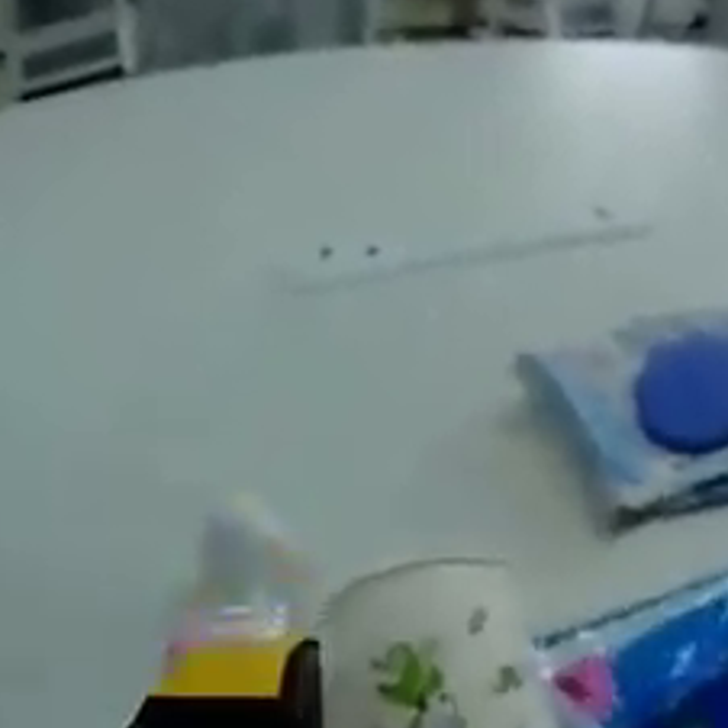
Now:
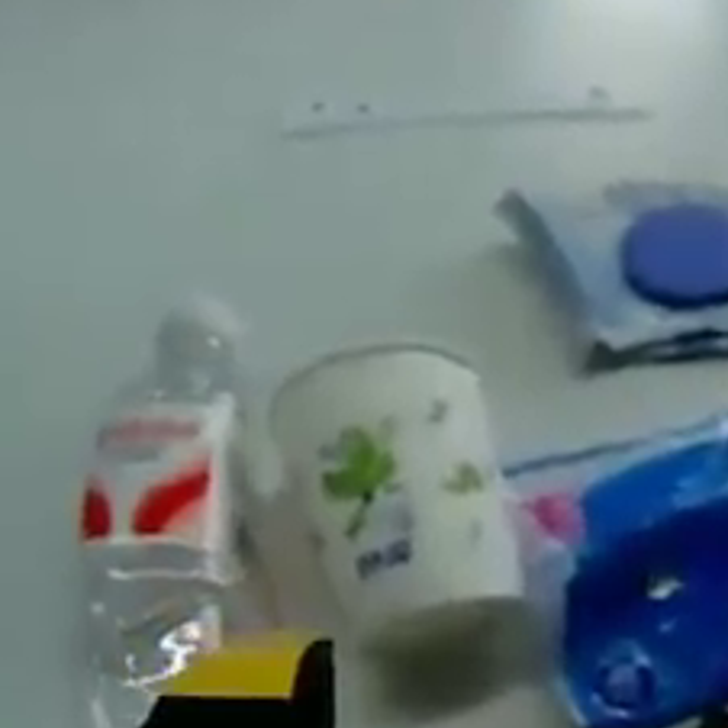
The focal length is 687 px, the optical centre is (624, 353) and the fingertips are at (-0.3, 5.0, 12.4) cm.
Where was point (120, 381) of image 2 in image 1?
[166, 581]
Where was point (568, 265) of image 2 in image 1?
[584, 424]
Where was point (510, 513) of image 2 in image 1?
[549, 695]
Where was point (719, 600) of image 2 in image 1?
out of view
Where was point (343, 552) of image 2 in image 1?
out of view
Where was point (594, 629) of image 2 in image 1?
out of view
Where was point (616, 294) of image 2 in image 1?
[633, 448]
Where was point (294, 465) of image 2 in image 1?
[350, 672]
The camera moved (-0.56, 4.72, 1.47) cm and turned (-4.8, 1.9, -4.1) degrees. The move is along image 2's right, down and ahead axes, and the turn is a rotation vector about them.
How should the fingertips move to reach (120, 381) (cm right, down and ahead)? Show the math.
In image 1: (166, 581)
Lens distortion: too large to triangulate
Estimated depth ~ 22.9 cm
Right of the camera ~ -21.0 cm
Down from the camera ~ 1.2 cm
From the fingertips = (right, down, depth) - fingertips = (-21.0, 1.2, 22.9) - (-0.3, 5.0, 12.4) = (-20.7, -3.8, 10.5) cm
Would the fingertips close on that exact spot? no
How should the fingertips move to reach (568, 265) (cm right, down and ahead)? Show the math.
In image 1: (584, 424)
Lens distortion: small
Without the rotation = (584, 424) rotated by (4.8, -1.9, 4.1) degrees = (558, 363)
Shift in y = 363 - 265 = 98 px
Pixels from centre = 363 - 353 = 10 px
Depth = (focal length * move down - pixels from centre * move ahead) / shift = (687 * 4.72 - 10 * 1.47) / 98 = (3242.64 - 14.7) / 98 = 3227.94 / 98 = 32.9 cm
Right of the camera = (x - centre x) * depth / focal length = (568 - 624) * 32.9 / 687 = -2.7 cm
Down from the camera = (y - centre y) * depth / focal length = (265 - 353) * 32.9 / 687 = -4.2 cm
From the fingertips = (right, down, depth) - fingertips = (-2.7, -4.2, 32.9) - (-0.3, 5.0, 12.4) = (-2.4, -9.2, 20.5) cm
Would the fingertips close on that exact spot? no
